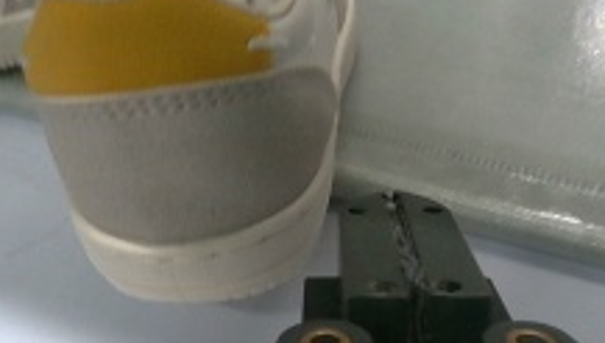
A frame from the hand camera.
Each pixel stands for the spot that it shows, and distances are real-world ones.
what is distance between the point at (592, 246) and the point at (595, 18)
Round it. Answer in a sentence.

The segment joining the point at (592, 246) and the point at (595, 18) has a length of 10 centimeters.

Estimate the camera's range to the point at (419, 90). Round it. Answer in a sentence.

The range from the camera to the point at (419, 90) is 20 centimeters.

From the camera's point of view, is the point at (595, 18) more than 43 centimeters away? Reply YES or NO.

NO.

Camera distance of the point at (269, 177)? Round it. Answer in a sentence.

The point at (269, 177) is at a depth of 10 centimeters.

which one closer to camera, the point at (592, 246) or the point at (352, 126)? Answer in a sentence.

Between the point at (592, 246) and the point at (352, 126), the one more in the foreground is the point at (592, 246).

